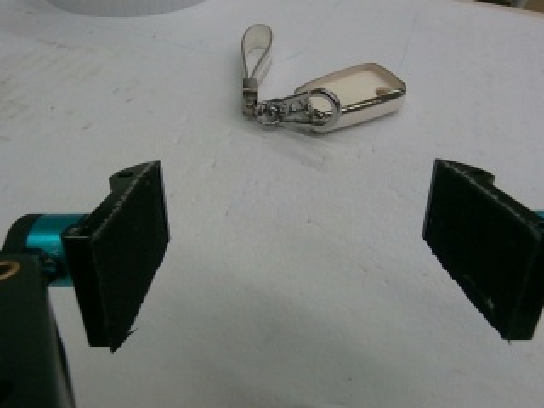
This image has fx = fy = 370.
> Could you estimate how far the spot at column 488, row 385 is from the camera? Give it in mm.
124
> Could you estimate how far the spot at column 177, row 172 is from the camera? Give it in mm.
185
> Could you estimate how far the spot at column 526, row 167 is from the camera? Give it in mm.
199
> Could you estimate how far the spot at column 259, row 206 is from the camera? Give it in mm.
172
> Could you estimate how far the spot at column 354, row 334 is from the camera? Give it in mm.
134
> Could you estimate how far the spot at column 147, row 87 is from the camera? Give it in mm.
234
